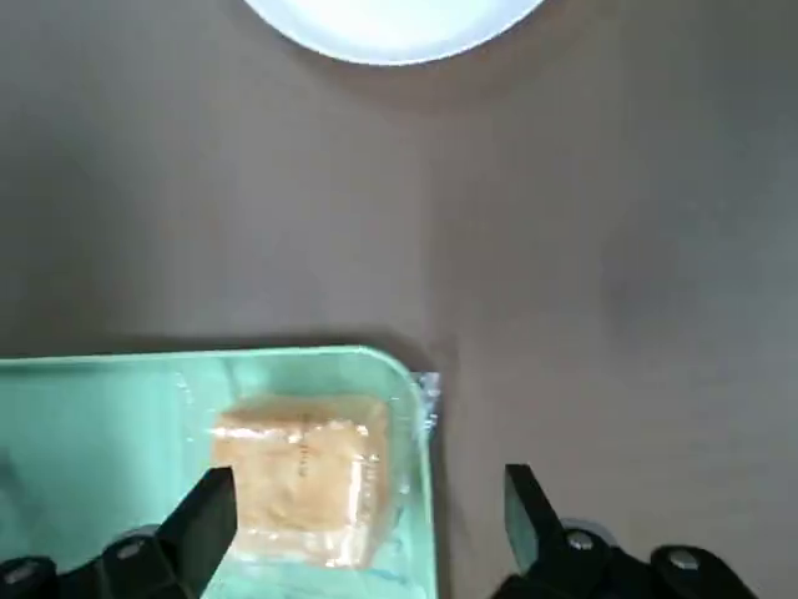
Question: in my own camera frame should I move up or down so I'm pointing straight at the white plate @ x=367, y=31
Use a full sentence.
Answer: In the camera picture, the vertical way to aim at the white plate @ x=367, y=31 is up.

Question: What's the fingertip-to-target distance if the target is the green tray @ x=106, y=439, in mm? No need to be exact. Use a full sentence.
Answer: The gap from the gripper tips to the green tray @ x=106, y=439 is around 201 millimeters.

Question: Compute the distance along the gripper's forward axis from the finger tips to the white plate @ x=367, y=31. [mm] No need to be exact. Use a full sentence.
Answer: Ignoring sideways offset, the white plate @ x=367, y=31 is ahead of the fingertips along the gripper's axis by 85 millimeters.

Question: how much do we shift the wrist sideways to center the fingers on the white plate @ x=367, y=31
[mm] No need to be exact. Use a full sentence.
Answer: Measured left/right from the fingertips, the white plate @ x=367, y=31 sits 7 millimeters left.

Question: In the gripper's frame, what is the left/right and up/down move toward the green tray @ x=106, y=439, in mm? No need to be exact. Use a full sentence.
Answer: The in-plane displacement from the gripper axis to the green tray @ x=106, y=439 amounts to 161 millimeters left and 38 millimeters down.

